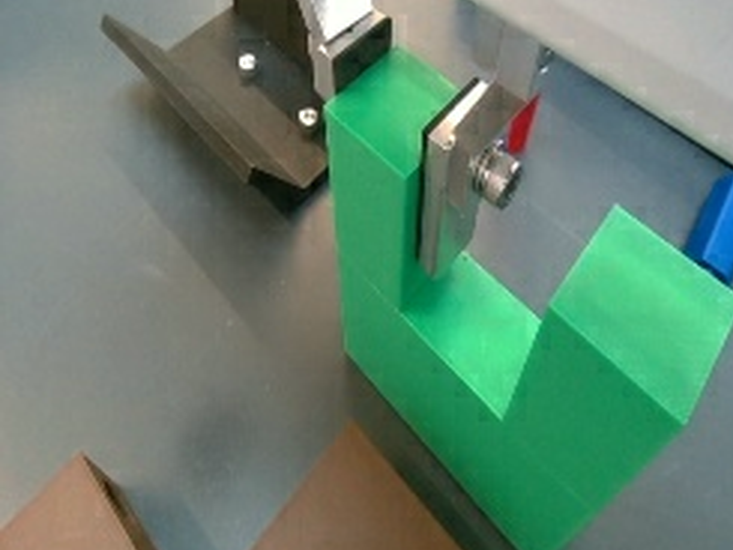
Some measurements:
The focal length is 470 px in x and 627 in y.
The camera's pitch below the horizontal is 55 degrees.
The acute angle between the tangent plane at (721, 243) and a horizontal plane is 4 degrees.
